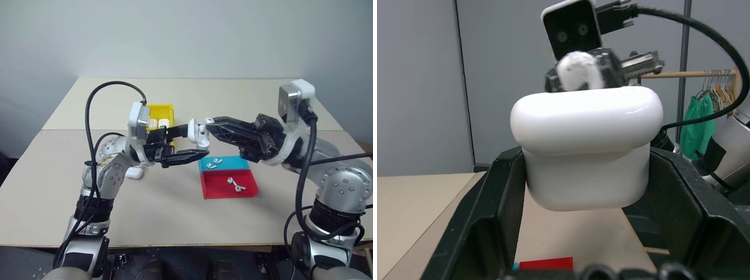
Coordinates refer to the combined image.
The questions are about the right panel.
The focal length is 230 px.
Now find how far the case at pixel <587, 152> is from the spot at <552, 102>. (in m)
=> 0.020 metres
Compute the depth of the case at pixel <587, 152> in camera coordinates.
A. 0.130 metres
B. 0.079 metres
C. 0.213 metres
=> B.
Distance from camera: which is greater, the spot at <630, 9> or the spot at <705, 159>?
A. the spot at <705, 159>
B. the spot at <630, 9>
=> A.
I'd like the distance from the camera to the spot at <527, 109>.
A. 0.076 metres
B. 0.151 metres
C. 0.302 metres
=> A.
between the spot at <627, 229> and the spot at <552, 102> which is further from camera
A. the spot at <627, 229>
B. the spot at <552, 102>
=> A.
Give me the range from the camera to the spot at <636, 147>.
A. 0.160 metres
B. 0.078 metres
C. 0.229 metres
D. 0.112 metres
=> B.
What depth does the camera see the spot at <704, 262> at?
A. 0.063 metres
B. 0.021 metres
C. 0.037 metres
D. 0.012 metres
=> A.
